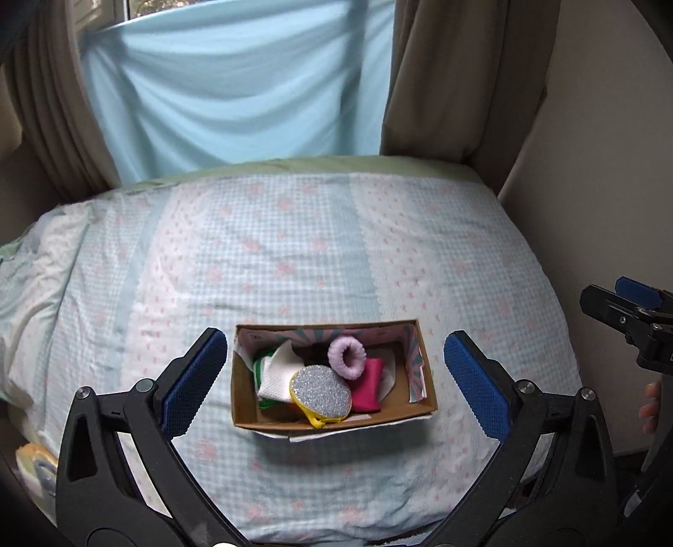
Locate the open cardboard box with one point. Not visible? Then just say "None".
(x=416, y=410)
Tell me how far into the scene pixel (x=428, y=471) sits, measured from the camera.
34.6 cm.
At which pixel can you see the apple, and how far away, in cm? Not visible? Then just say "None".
None
Point to a light blue sheet, then give the depth in cm. Not visible? Then just say "None".
(x=236, y=84), 69.1 cm
Compute the depth of the magenta cloth in camera coordinates. Not visible? Then just say "None".
40.8 cm.
Not the pixel distance, the real one: how far is the white textured cloth near (x=277, y=374) from pixel (x=165, y=111)? Not visible? Then just say "None".
96.5 cm.
